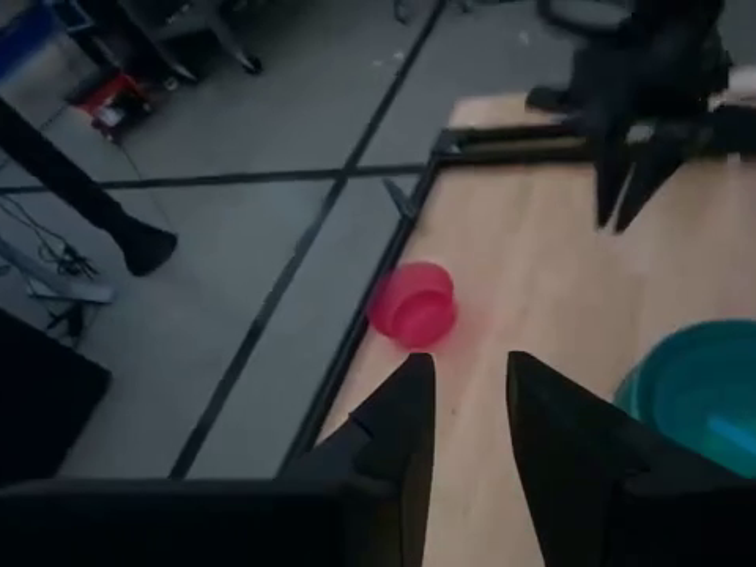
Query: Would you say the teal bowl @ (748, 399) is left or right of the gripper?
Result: right
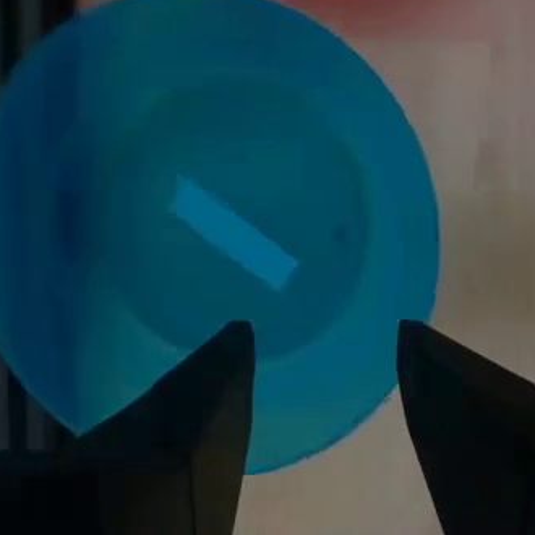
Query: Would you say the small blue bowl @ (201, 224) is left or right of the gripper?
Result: left
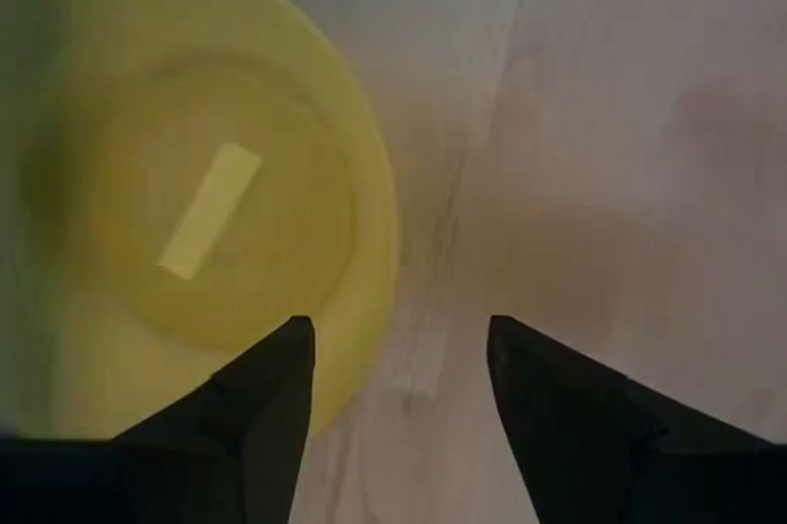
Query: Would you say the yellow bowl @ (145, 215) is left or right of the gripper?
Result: left
